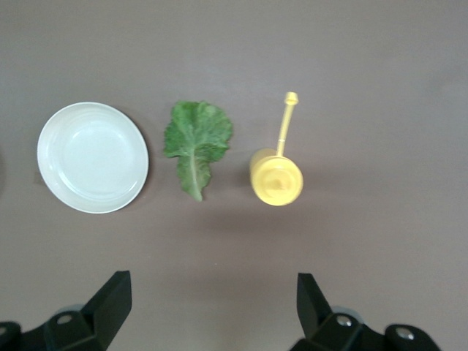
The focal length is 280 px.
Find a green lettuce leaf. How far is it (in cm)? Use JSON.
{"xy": [199, 131], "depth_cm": 49.4}
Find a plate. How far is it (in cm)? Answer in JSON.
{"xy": [91, 149], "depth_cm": 51.4}
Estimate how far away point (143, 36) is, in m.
0.48
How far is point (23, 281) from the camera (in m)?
0.57
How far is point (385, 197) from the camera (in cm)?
52.3
